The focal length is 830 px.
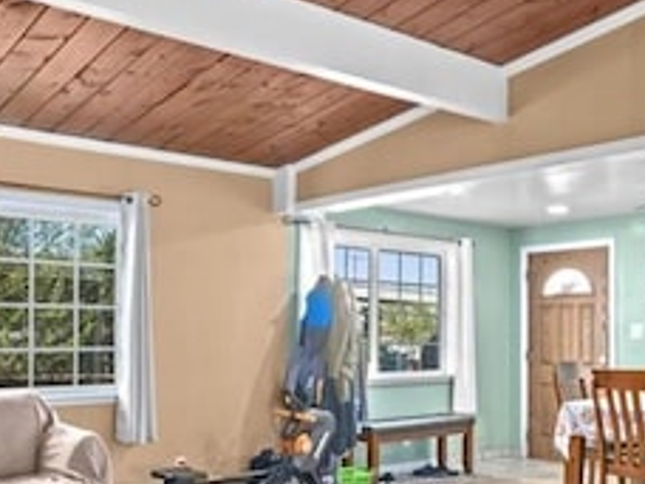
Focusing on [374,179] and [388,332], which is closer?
[374,179]

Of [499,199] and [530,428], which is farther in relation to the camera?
[530,428]

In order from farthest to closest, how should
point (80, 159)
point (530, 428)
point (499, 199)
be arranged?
point (530, 428), point (499, 199), point (80, 159)

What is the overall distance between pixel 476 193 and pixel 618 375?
5.95 feet

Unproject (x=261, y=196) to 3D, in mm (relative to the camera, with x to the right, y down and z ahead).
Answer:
(-428, -296, 6006)

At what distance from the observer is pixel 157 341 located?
5363 mm

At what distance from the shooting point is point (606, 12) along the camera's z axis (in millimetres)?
3944

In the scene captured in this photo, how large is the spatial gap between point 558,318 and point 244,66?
14.6 ft

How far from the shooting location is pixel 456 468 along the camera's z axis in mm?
6786

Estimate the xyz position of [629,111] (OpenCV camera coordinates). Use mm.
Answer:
(1432, -587, 3900)

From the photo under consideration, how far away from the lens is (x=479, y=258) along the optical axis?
300 inches

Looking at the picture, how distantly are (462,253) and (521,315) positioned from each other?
942 millimetres

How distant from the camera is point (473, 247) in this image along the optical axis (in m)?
7.56

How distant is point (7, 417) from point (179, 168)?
2033 mm

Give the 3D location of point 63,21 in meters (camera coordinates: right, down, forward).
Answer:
(-1.08, -0.90, 3.62)

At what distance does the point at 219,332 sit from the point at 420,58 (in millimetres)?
2470

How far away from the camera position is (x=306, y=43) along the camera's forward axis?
3.70 meters

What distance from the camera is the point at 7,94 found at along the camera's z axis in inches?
173

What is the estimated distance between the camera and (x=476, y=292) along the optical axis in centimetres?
752

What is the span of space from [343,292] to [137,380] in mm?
1579

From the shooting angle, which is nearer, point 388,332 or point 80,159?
point 80,159

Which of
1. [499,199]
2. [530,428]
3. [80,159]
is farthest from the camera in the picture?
[530,428]

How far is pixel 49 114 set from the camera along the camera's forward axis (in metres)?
4.73
